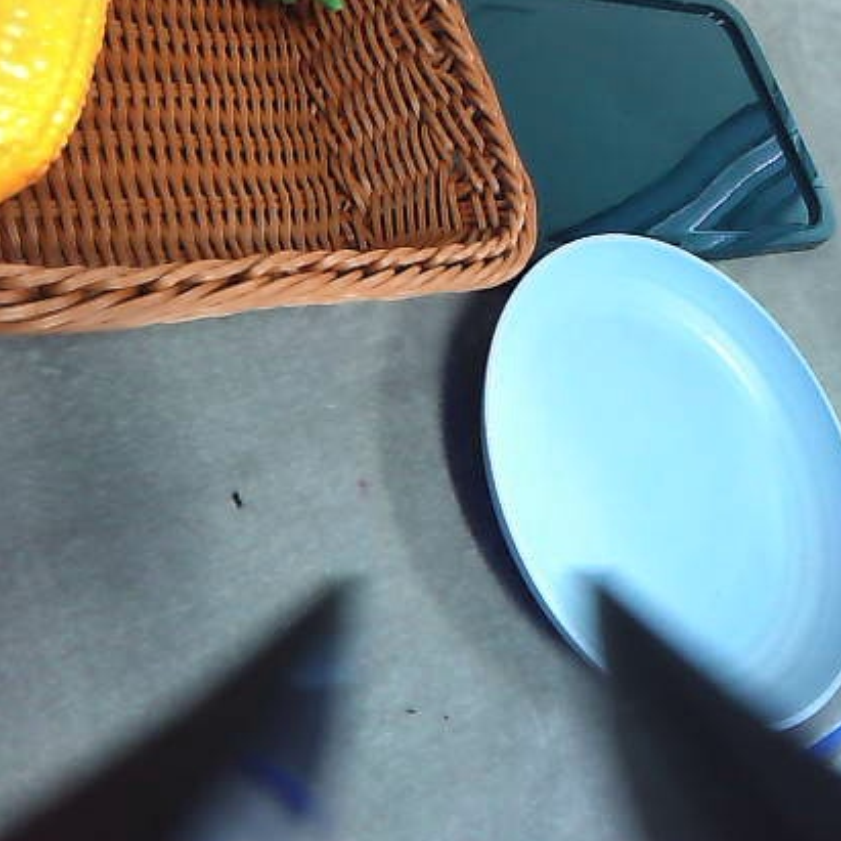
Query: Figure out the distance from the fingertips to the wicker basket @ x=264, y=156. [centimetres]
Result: The distance from the fingertips to the wicker basket @ x=264, y=156 is 24.1cm.
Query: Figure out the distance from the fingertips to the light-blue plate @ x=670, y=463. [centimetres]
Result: The distance from the fingertips to the light-blue plate @ x=670, y=463 is 28.3cm.
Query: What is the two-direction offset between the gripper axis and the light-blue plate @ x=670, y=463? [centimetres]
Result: The in-plane displacement from the gripper axis to the light-blue plate @ x=670, y=463 amounts to 8.4cm to the right and 10.2cm down.
